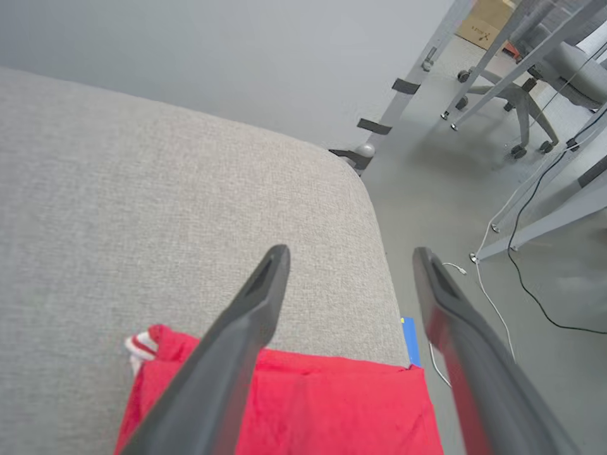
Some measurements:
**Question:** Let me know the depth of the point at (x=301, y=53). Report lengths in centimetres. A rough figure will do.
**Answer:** 47 centimetres.

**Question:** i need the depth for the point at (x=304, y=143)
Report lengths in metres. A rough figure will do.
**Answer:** It's about 0.40 metres away.

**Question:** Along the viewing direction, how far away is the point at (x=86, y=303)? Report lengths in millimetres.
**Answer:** I'd say 204 millimetres.

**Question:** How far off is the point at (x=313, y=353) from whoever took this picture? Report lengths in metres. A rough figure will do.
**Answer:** Depth: 0.24 metres.

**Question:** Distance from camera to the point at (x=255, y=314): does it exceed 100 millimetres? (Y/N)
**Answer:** N.

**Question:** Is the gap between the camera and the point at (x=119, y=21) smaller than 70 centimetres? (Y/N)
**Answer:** Y.

